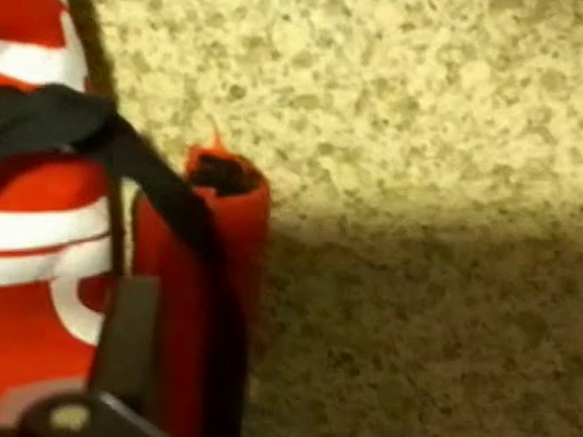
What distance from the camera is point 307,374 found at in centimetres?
33.3

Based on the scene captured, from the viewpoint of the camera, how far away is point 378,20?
0.307 metres

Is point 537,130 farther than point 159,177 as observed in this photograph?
Yes

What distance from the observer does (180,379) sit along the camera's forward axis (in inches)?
12.18

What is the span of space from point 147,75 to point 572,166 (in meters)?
0.131

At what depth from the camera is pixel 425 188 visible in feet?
1.046

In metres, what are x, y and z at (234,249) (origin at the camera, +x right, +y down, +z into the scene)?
(-0.017, 0.009, 0.301)

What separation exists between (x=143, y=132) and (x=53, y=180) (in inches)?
2.10

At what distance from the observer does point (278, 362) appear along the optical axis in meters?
0.332

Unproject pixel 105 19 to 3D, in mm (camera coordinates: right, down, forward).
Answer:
(-56, -59, 306)

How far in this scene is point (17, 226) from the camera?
269 millimetres

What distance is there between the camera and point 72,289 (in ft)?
0.955

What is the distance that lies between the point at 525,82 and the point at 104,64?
12.6cm

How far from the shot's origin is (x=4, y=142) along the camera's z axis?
222 mm

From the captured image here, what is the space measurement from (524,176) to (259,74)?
86mm

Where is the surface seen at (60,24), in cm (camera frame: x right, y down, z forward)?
(-5.4, -4.5, 24.1)

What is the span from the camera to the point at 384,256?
0.324 m

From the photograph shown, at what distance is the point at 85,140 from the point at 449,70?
0.117 meters

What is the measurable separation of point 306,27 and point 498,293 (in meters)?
0.102
